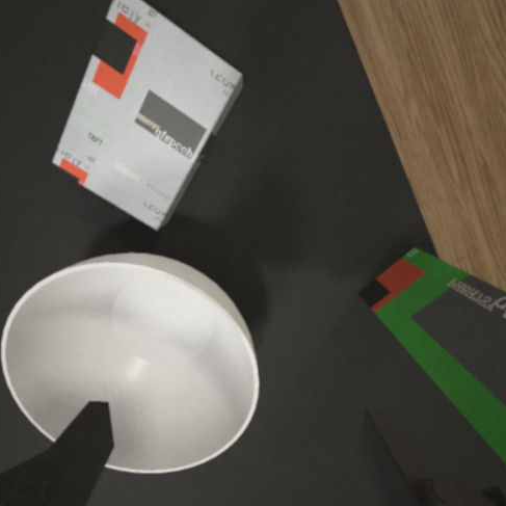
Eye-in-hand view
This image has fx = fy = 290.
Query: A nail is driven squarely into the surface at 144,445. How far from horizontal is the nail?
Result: Approximately 8°
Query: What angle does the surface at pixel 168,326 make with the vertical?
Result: Approximately 90°
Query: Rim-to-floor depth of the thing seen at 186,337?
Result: Approximately 6.4 centimeters
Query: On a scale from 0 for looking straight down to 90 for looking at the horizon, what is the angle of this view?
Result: Approximately 17°
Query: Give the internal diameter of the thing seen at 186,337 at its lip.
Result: Approximately 13.3 centimeters
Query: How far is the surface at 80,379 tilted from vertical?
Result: Approximately 24°
